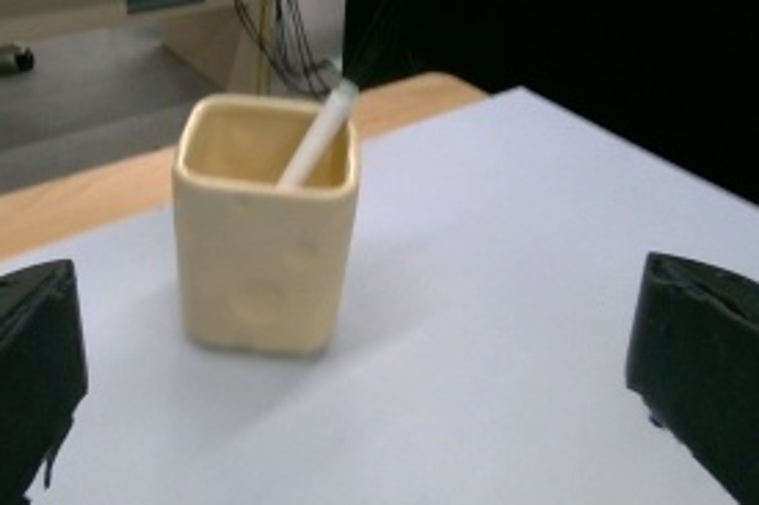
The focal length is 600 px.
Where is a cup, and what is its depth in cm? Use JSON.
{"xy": [263, 227], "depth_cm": 25.8}
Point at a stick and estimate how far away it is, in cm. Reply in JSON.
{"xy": [321, 133], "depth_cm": 29.8}
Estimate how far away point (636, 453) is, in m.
0.29
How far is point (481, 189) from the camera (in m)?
0.46
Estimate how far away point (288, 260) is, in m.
0.27
